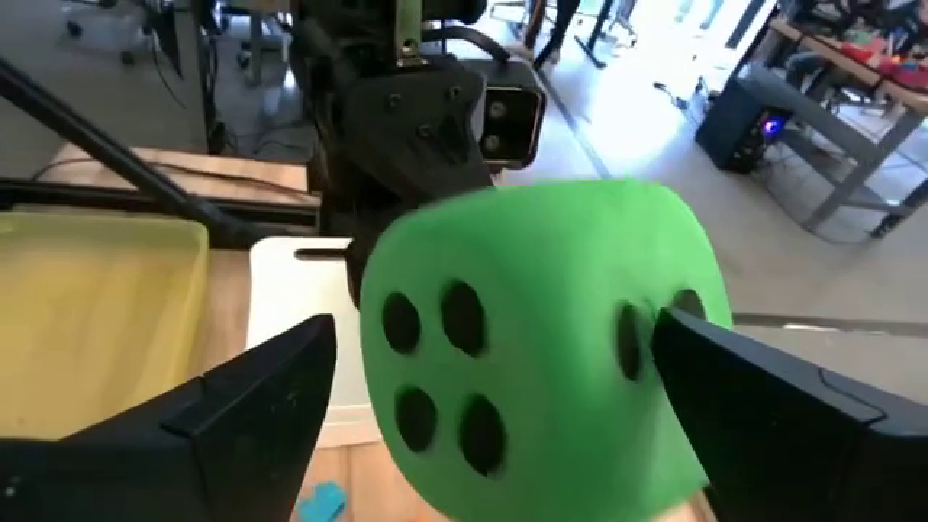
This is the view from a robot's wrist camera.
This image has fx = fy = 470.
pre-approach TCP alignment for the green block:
0.00 m right, 0.01 m down.
